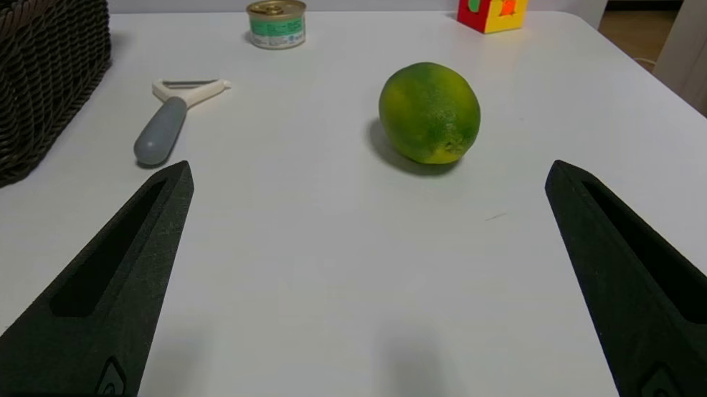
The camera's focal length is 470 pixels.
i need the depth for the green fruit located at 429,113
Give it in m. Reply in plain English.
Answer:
Relative to the camera, the green fruit located at 429,113 sits at a depth of 0.299 m.
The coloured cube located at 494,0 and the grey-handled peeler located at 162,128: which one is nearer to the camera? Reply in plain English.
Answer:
Of the grey-handled peeler located at 162,128 and the coloured cube located at 494,0, the one nearer the lens is the grey-handled peeler.
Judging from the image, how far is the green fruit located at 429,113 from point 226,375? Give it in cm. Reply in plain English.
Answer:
The straight-line distance between the green fruit located at 429,113 and point 226,375 is 19.3 cm.
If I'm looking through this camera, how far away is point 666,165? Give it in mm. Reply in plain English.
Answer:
The distance between the lens and point 666,165 is 352 mm.
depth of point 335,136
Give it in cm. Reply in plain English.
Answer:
In this image, the depth of point 335,136 is roughly 37.1 cm.
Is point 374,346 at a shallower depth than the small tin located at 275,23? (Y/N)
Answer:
Y
